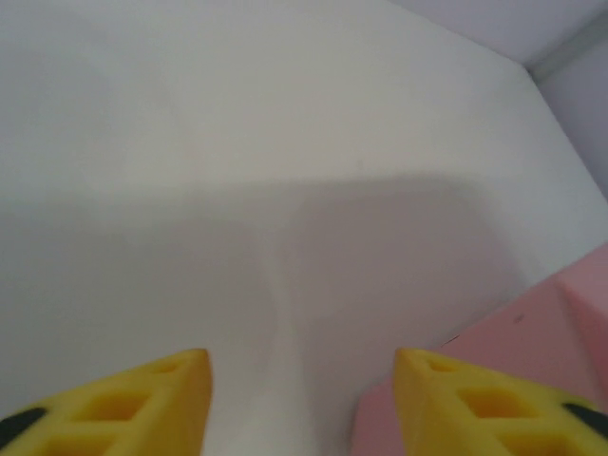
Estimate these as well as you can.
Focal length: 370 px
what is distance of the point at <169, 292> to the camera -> 14.6 cm.
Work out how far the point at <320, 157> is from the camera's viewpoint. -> 23.4 cm.
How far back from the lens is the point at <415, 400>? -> 7.8 cm.
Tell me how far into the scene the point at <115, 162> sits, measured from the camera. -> 15.7 cm.
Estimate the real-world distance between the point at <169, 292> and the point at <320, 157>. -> 12.9 cm.
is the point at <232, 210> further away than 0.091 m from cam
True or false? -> True.
